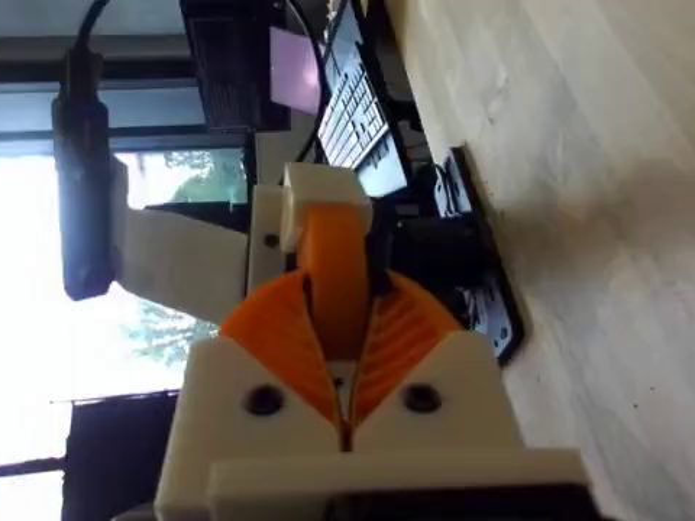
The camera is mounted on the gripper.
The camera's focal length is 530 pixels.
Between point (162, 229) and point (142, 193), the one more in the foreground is point (162, 229).
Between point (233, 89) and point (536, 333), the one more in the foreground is point (536, 333).
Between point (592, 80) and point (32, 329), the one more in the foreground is point (592, 80).
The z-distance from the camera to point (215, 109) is 2.40 meters.
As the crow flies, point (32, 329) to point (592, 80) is 2.96 meters.
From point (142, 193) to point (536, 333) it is 3.38 meters.
